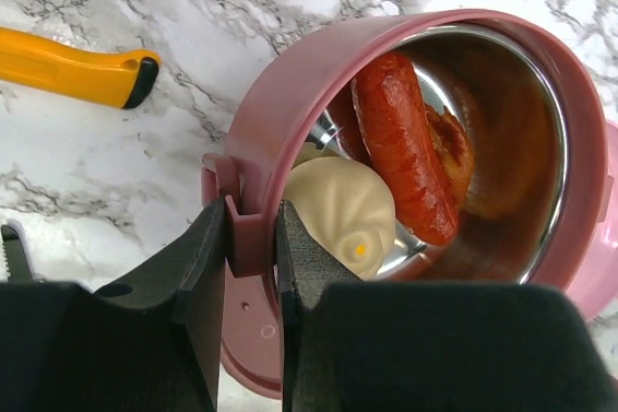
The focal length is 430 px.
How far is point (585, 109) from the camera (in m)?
0.16
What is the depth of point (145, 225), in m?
0.28
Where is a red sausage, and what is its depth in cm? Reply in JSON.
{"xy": [389, 103], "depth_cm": 16.3}
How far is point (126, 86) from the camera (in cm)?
25.3
